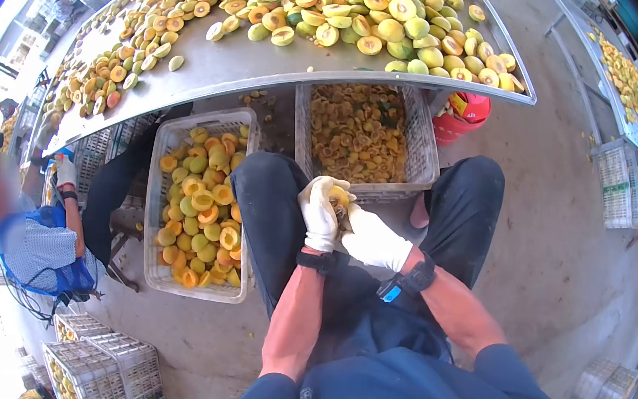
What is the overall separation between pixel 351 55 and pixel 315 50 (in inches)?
3.44

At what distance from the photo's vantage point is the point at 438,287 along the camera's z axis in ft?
1.03

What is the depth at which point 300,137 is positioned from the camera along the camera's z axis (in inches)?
23.96

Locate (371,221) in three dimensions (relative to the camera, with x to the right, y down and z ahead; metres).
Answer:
(0.085, 0.035, 0.389)

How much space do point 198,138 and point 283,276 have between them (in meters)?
0.54

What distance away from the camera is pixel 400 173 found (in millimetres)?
786

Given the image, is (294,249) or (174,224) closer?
(294,249)

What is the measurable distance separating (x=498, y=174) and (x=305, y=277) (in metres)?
0.38

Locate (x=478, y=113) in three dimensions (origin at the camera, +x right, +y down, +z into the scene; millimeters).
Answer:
(460, -254, 571)

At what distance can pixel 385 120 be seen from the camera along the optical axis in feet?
2.49

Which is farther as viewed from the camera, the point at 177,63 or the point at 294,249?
the point at 177,63

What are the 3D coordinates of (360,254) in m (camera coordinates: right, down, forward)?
(0.064, 0.085, 0.367)

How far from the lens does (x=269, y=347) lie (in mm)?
331

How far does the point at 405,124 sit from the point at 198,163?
26.09 inches

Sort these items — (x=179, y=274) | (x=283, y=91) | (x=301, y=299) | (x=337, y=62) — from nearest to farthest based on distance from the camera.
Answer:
1. (x=301, y=299)
2. (x=337, y=62)
3. (x=179, y=274)
4. (x=283, y=91)

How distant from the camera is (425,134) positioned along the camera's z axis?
0.59m

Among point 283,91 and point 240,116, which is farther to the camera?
point 283,91

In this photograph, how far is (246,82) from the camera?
458mm

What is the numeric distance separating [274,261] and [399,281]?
0.659 ft

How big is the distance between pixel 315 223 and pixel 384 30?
43.9cm

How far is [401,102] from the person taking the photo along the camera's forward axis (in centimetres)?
75.8

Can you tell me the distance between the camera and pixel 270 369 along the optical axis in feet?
0.95

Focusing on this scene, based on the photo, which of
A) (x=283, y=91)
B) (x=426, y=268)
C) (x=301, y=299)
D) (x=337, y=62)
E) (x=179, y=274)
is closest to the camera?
(x=426, y=268)
